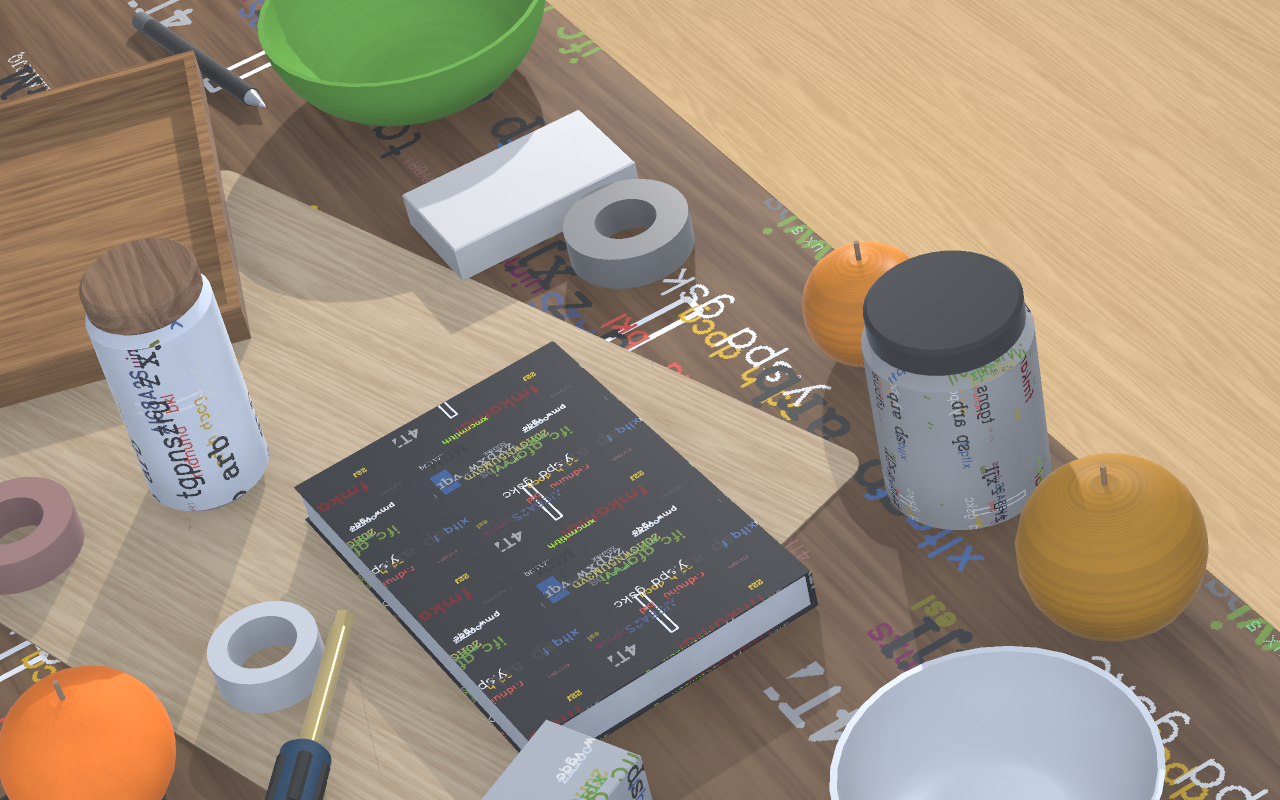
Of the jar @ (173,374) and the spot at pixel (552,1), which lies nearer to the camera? The jar @ (173,374)
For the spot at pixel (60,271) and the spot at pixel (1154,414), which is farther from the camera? The spot at pixel (1154,414)
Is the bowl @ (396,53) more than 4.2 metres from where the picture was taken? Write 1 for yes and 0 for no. 0
